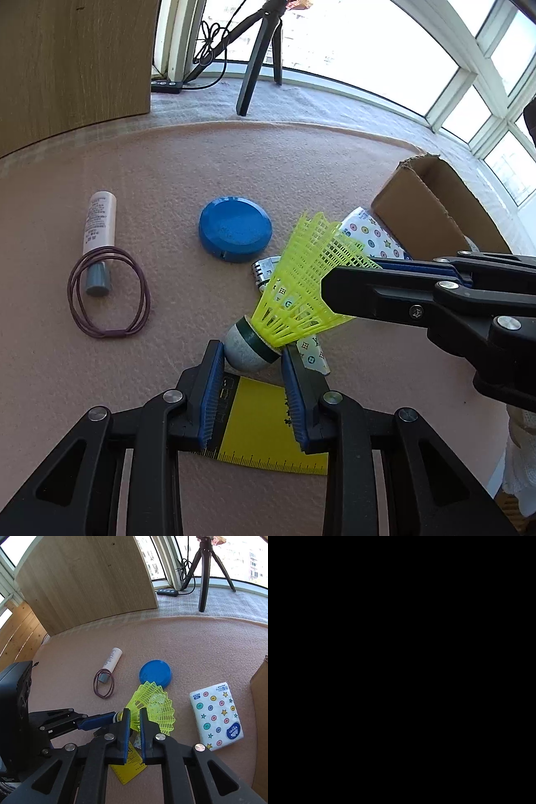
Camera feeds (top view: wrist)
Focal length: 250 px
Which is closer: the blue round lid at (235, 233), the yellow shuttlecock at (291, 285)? It looks like the yellow shuttlecock is nearer.
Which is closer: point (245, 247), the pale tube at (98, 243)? It looks like the pale tube at (98, 243) is nearer.
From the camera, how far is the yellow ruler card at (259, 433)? It's about 11.7 cm away.
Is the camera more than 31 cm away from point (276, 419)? No.
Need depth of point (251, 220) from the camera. 17.2 cm or so.
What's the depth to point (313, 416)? 6.9 cm or so.
